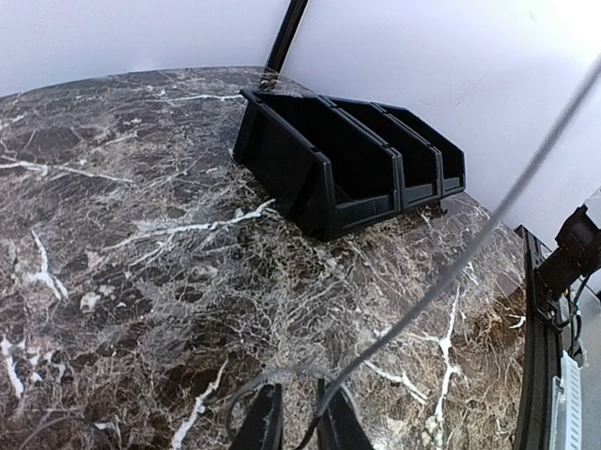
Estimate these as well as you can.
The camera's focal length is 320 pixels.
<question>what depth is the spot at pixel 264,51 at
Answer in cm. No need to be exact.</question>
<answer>73 cm.</answer>
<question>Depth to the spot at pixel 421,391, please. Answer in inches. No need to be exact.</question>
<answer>8 in.</answer>
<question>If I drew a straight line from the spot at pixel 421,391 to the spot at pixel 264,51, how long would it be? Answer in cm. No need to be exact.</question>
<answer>79 cm.</answer>
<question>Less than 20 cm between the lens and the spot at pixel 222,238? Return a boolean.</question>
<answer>False</answer>
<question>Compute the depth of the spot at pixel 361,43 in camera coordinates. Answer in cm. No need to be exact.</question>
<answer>66 cm.</answer>
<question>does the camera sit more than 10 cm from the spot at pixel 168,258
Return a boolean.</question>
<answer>True</answer>
